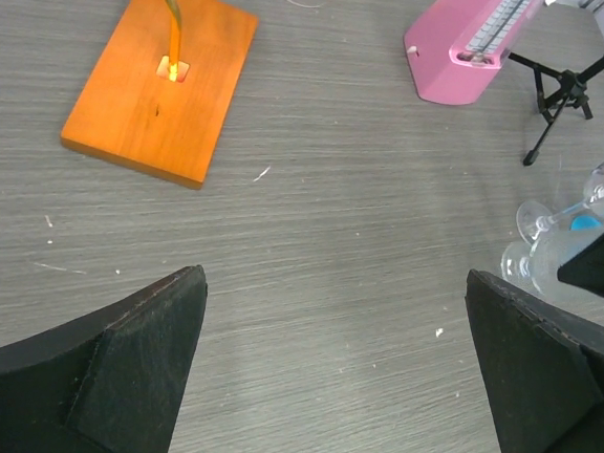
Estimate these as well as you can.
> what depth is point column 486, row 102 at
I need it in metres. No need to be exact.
0.60
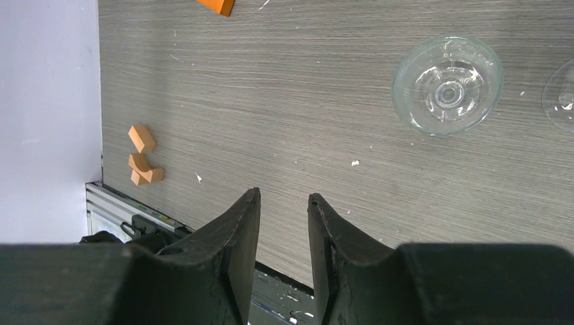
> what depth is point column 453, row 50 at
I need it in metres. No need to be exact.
0.28
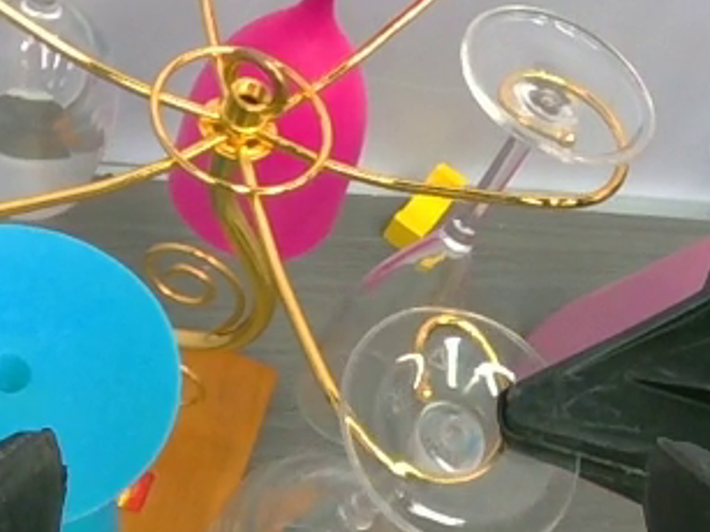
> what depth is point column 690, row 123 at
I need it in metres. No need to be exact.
0.80
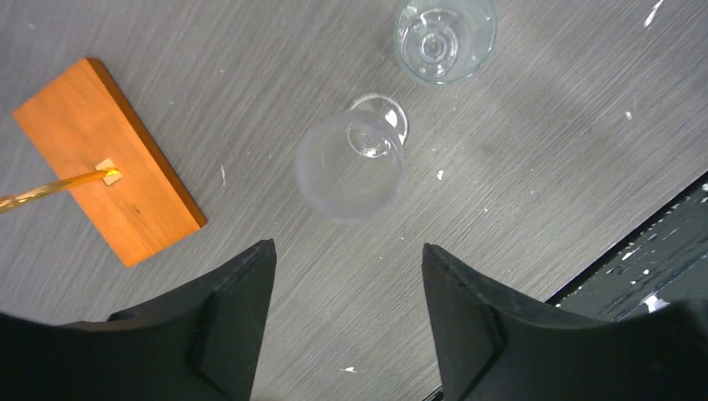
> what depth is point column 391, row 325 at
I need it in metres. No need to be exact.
0.44
